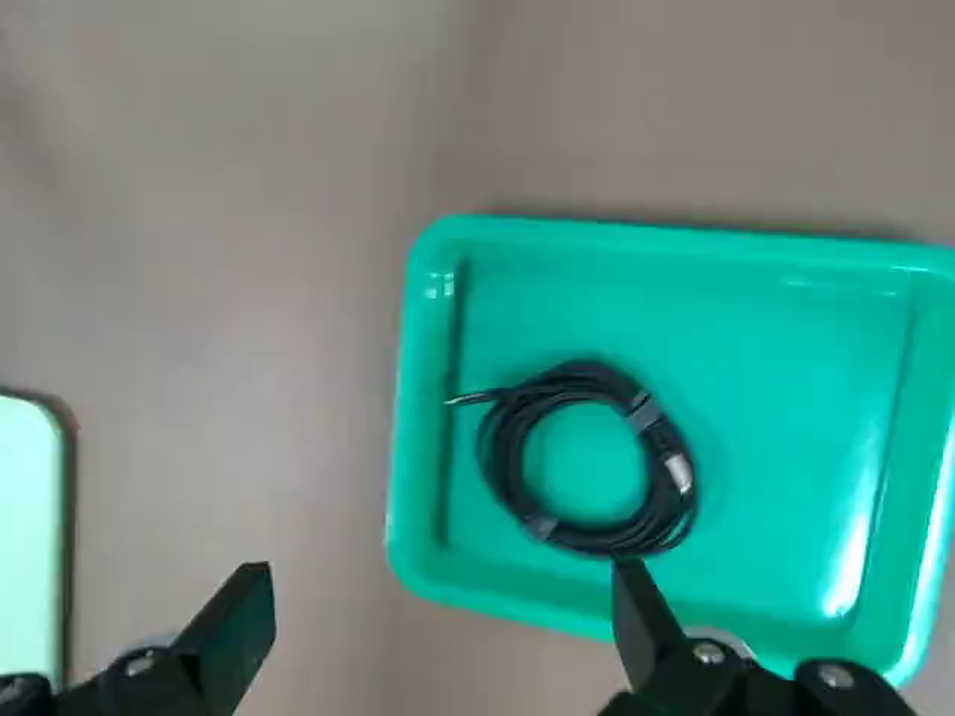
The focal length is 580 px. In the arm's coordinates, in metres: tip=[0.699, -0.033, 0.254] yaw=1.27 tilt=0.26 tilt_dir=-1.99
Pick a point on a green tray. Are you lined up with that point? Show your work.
Green tray: pixel (784, 433)
Spot straight below the gripper: (559, 411)
Gap right in the image ≈ 0.140 m
Gap up in the image ≈ -0.010 m
Image right, in the arm's axes = (cos(yaw), sin(yaw)) = (cos(1.27), sin(1.27)) = (0.296, 0.955)
Image up, in the arm's axes = (-sin(yaw), cos(yaw)) = (-0.955, 0.296)
Move = gap right * image right + gap up * image up = 0.140 * (0.296, 0.955) + (-0.010) * (-0.955, 0.296) = (0.051, 0.131) m
Goal = tip + move = (0.699, -0.033) + (0.051, 0.131) = (0.750, 0.098) m
Distance to move = sqrt(0.051^2 + 0.131^2) = 0.141 m
Lined up (within 0.02 m)? 0.141 >= 0.02, so no
